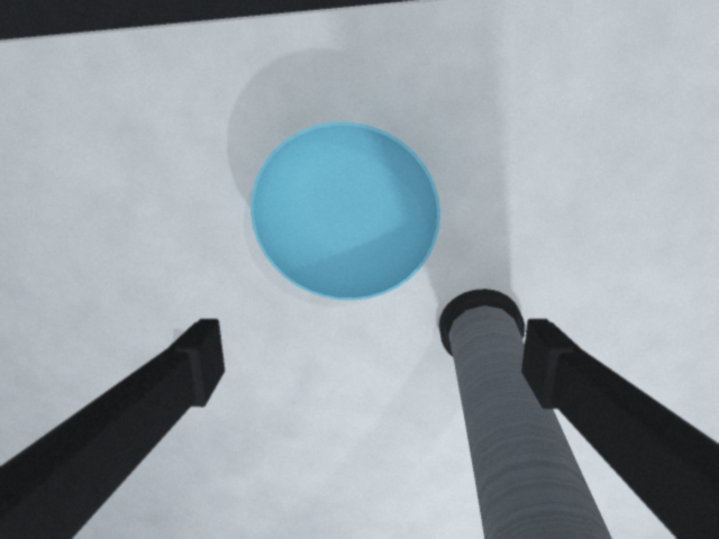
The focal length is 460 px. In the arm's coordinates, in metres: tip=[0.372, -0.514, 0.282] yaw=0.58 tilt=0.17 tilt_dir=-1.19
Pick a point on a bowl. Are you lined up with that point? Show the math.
Bowl: pixel (345, 211)
Going straight down, the gripper lands at: (382, 148)
Offset right in the image ≈ -0.036 m
Offset up in the image ≈ -0.065 m
Image right, in the arm's axes = (cos(yaw), sin(yaw)) = (cos(0.58), sin(0.58)) = (0.836, 0.548)
Image up, in the arm's axes = (-sin(yaw), cos(yaw)) = (-0.548, 0.836)
Move = offset right × image right + offset up × image up = -0.036 × (0.836, 0.548) + (-0.065) × (-0.548, 0.836) = (0.006, -0.074) m
New position = tip + move = (0.372, -0.514) + (0.006, -0.074) = (0.378, -0.588) m
Length of the move = √(0.006² + (-0.074)²) = 0.074 m
Lined up (within 0.02 m)? 0.074 ≥ 0.02, so no
